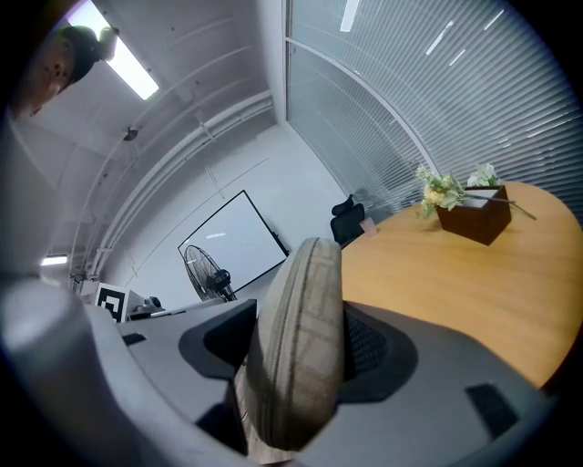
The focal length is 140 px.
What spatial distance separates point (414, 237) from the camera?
0.425 m

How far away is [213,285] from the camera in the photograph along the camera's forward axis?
106.0 cm

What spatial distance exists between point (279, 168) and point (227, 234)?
1117 mm

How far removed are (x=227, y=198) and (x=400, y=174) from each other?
1.972m

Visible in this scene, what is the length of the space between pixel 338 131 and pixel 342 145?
0.132 meters

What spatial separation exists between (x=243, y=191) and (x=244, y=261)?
75.9 cm

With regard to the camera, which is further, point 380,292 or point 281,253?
point 281,253

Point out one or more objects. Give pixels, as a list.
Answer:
- beige fabric glasses case (300, 347)

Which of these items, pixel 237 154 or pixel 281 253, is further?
pixel 237 154

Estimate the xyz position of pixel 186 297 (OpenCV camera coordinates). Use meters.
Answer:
(-1.712, 1.018, 1.732)

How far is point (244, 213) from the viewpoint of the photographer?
1426 mm

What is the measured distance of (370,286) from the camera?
0.381 meters

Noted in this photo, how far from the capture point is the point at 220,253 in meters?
1.446

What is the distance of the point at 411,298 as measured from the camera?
0.239 metres

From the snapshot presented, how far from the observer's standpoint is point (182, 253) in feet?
4.830

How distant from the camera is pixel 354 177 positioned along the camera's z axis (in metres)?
1.250

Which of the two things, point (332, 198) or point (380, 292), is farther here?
point (332, 198)

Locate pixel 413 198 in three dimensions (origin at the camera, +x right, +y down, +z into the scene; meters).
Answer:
(0.842, -0.250, 0.780)
